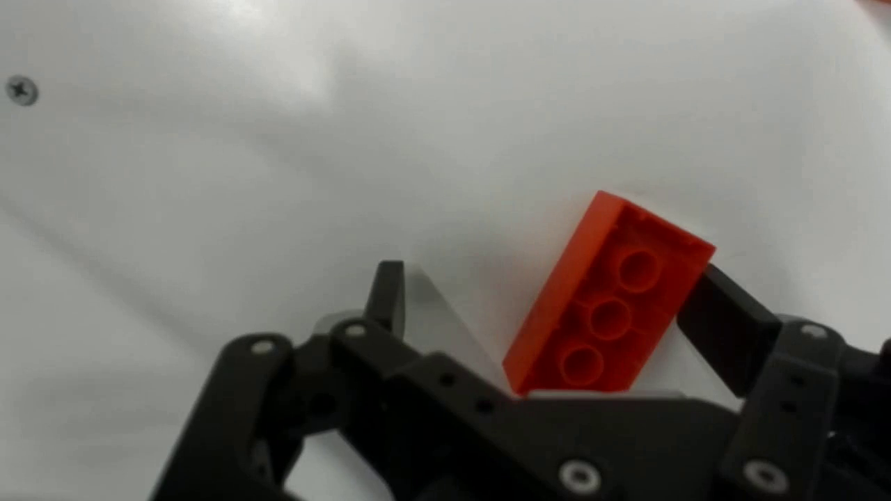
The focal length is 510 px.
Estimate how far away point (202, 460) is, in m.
0.078
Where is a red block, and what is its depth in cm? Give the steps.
Location: (608, 296)
Edge pixels: (547, 281), (657, 343)
Span in the image = sqrt((657 - 547)**2 + (343 - 281)**2) = 126 px
True span ~ 3.7 cm
Distance from the camera = focal length * true span / span in the image = 510 * 3.7 / 126 = 15.0 cm
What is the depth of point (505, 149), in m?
0.157
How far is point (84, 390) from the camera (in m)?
0.167
